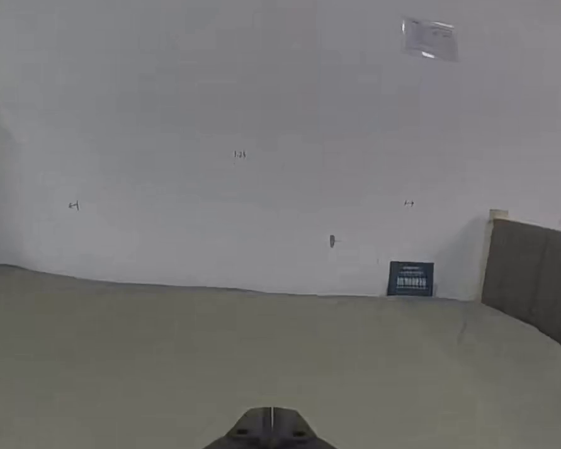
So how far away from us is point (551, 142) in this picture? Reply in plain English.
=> The distance between the lens and point (551, 142) is 121.0 cm.
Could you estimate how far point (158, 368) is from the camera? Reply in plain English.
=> In this image, the depth of point (158, 368) is roughly 62.4 cm.
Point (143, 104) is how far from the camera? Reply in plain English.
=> The estimated depth of point (143, 104) from the camera is 119.6 cm.
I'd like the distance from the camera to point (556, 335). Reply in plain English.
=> Point (556, 335) appears at a camera distance of 71.3 cm.
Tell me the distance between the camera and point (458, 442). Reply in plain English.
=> The picture puts point (458, 442) at a depth of 43.0 cm.
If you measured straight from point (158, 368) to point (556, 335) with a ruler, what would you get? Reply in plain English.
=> A straight line from point (158, 368) to point (556, 335) would be 95.2 cm long.
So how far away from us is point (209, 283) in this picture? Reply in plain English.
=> In this image, the depth of point (209, 283) is roughly 125.9 cm.
